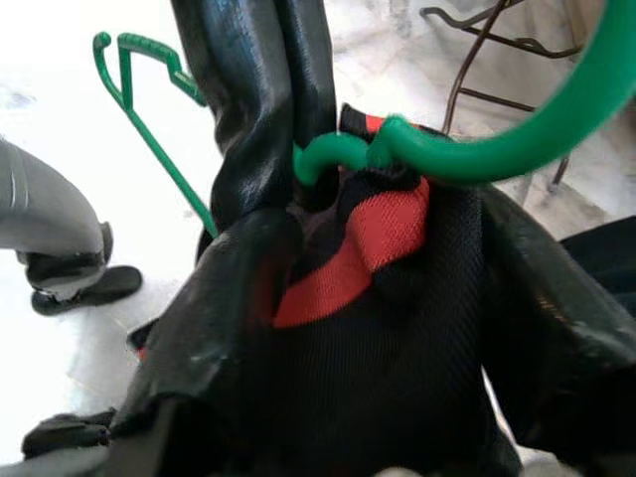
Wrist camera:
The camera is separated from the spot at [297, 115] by 9.6 centimetres.
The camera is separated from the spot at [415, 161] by 6.8 centimetres.
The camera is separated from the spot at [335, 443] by 7.0 centimetres.
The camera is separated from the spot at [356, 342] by 7.9 centimetres.
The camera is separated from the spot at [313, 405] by 7.7 centimetres.
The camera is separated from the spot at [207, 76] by 9.3 centimetres.
